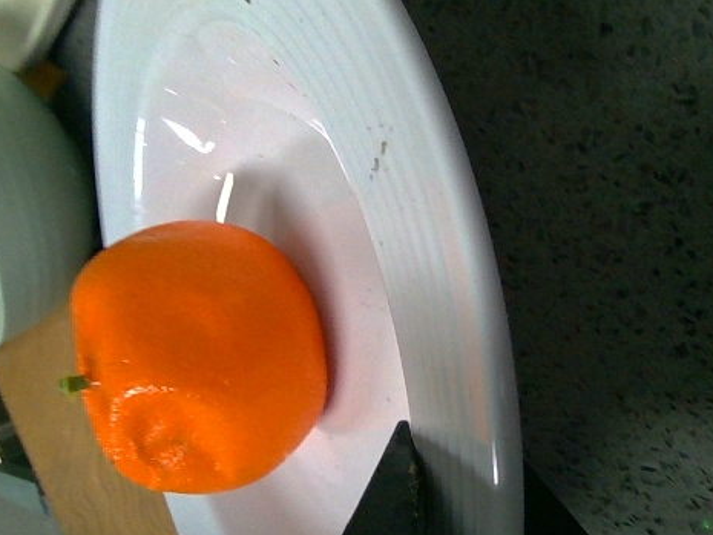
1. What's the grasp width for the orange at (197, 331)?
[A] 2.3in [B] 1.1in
[A] 2.3in
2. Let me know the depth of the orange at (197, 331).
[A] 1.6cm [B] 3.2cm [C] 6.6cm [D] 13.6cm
[D] 13.6cm
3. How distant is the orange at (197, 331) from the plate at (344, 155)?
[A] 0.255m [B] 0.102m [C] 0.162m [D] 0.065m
[D] 0.065m
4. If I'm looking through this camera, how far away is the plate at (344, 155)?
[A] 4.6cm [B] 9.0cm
[B] 9.0cm
